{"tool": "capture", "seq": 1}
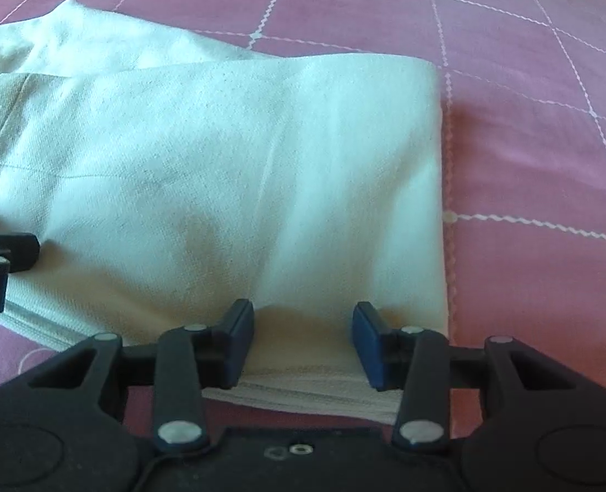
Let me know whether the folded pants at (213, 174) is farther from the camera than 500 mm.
No.
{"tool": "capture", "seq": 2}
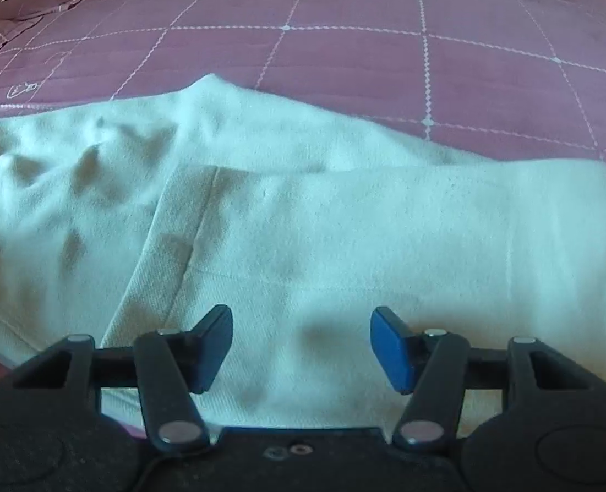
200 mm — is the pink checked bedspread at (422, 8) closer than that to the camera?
No.
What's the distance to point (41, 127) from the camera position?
Maybe 319 mm.
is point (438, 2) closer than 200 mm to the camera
No.
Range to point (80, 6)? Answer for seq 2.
Roughly 580 mm.
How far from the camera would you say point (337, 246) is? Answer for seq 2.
223 mm, roughly.
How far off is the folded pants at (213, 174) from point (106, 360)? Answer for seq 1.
I'd say 140 mm.
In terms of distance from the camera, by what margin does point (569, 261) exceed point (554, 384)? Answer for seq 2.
I'd say 129 mm.
